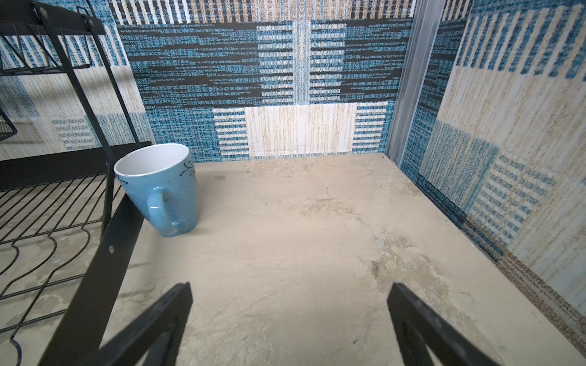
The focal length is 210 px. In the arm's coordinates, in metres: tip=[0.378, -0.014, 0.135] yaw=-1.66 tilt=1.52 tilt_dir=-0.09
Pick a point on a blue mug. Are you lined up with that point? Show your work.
Blue mug: pixel (158, 190)
Going straight down, the gripper lands: below the picture
Offset right in the picture ≈ -0.151 m
Offset up in the picture ≈ 0.138 m
Picture right, in the arm's axes = (cos(yaw), sin(yaw)) = (cos(-1.66), sin(-1.66)) = (-0.089, -0.996)
Picture up, in the arm's axes = (-sin(yaw), cos(yaw)) = (0.996, -0.089)
Move = offset right × picture right + offset up × picture up = -0.151 × (-0.089, -0.996) + 0.138 × (0.996, -0.089) = (0.151, 0.138) m
New position = tip + move = (0.378, -0.014) + (0.151, 0.138) = (0.529, 0.124) m
Distance to move = √(0.151² + 0.138²) = 0.205 m
Lined up (within 0.02 m)? 0.205 ≥ 0.02, so no
